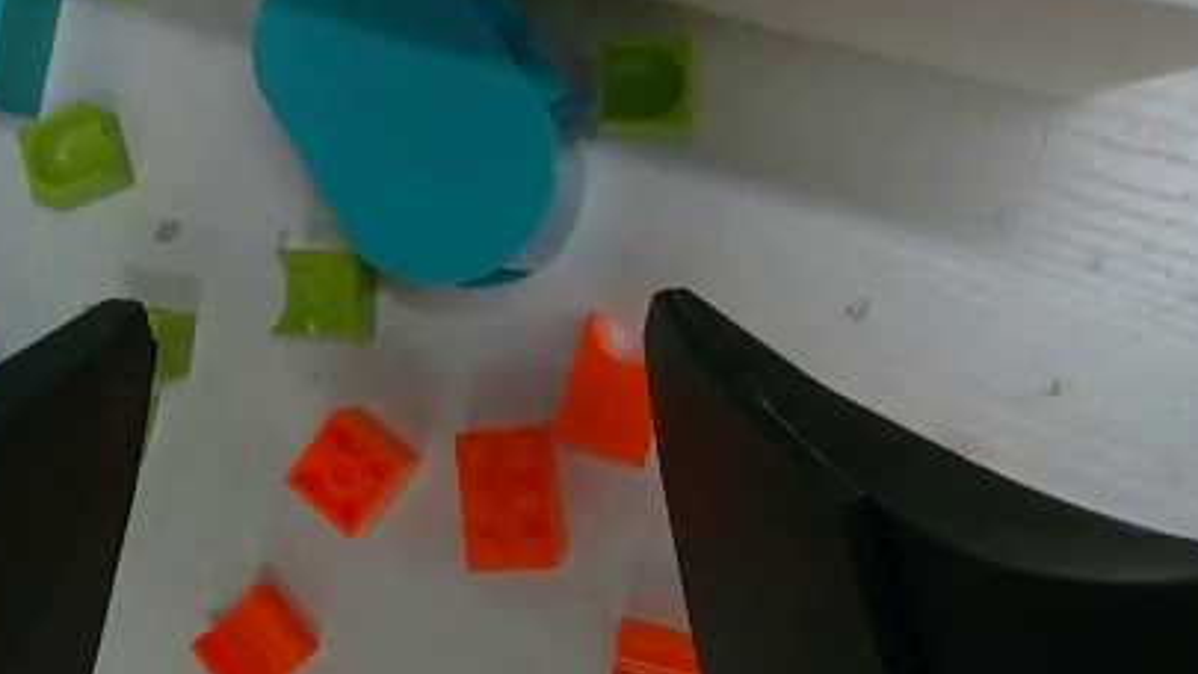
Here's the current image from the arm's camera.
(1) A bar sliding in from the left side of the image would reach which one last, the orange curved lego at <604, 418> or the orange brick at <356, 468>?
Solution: The orange curved lego.
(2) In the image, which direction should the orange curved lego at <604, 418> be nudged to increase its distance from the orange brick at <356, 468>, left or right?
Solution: Right.
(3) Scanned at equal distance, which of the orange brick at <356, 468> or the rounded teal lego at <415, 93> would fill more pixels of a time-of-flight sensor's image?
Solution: The rounded teal lego.
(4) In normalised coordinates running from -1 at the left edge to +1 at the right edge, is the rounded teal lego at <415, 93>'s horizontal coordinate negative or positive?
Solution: Negative.
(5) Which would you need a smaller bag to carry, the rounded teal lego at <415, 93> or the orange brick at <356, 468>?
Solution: The orange brick.
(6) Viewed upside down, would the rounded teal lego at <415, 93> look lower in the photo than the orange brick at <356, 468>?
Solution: Yes.
